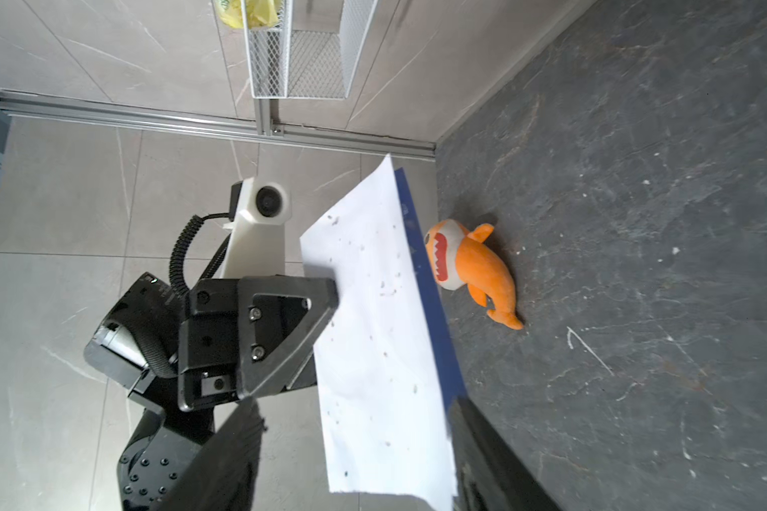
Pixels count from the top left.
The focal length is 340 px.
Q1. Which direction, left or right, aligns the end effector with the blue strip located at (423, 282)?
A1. Right

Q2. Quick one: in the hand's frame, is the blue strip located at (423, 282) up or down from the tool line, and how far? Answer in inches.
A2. Up 0.3 in

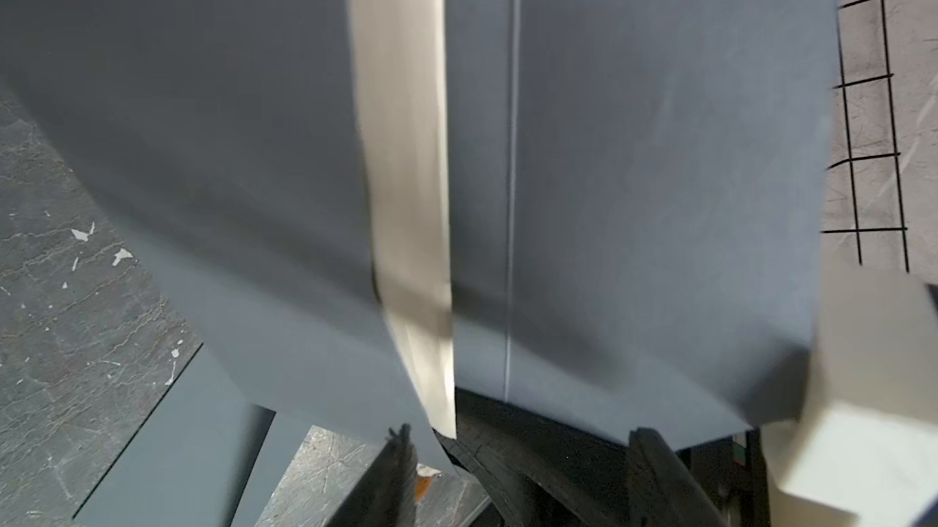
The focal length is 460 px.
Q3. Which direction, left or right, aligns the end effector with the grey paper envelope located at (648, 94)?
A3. Right

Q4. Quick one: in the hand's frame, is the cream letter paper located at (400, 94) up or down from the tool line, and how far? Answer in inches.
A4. Up 2.8 in

